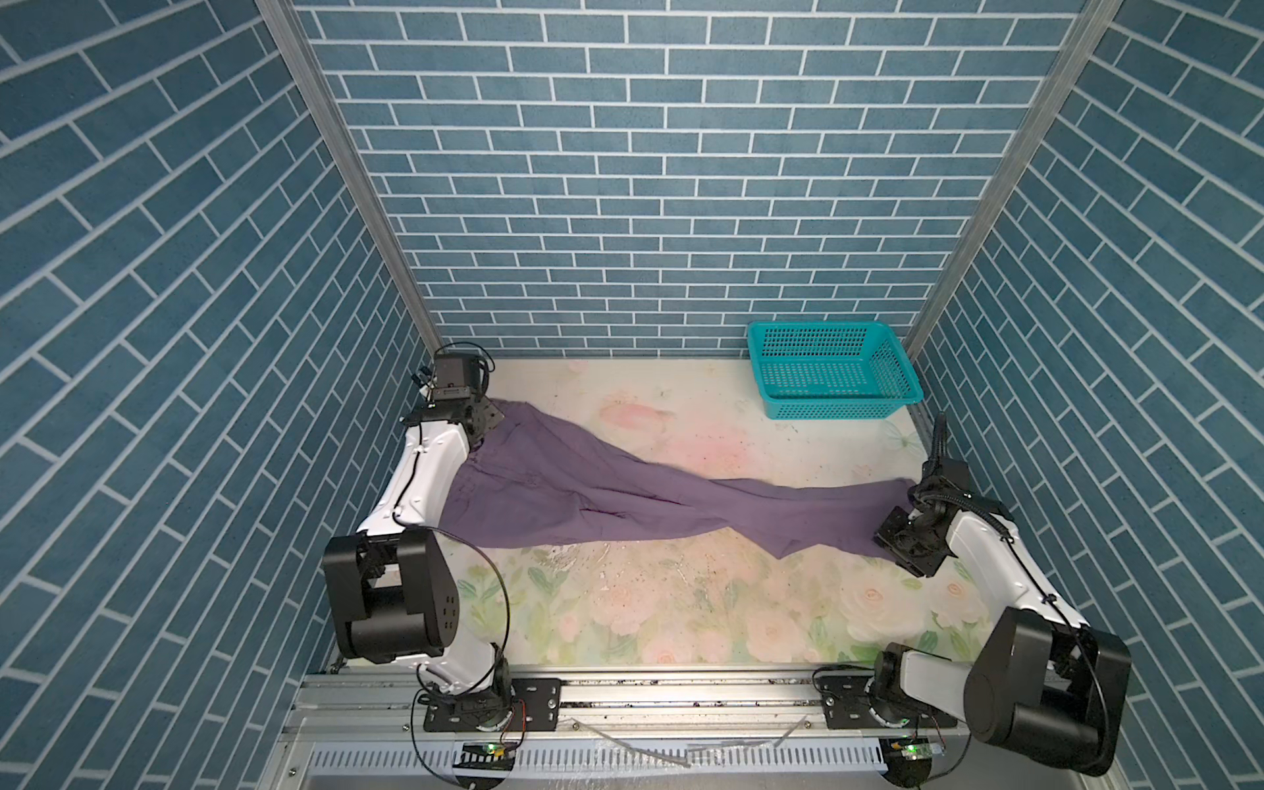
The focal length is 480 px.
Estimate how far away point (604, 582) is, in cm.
87.6
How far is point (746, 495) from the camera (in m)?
0.942
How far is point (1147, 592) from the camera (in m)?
0.659
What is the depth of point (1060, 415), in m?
0.794
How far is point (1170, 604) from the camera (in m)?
0.626
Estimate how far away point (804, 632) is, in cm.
82.4
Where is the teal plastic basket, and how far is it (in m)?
(817, 369), 1.217 m
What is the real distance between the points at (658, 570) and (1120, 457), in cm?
72.9
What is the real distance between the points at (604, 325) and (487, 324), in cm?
28.8
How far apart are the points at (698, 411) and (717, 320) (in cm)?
23.5
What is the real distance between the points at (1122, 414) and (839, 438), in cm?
48.4
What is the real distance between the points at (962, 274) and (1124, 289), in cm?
38.1
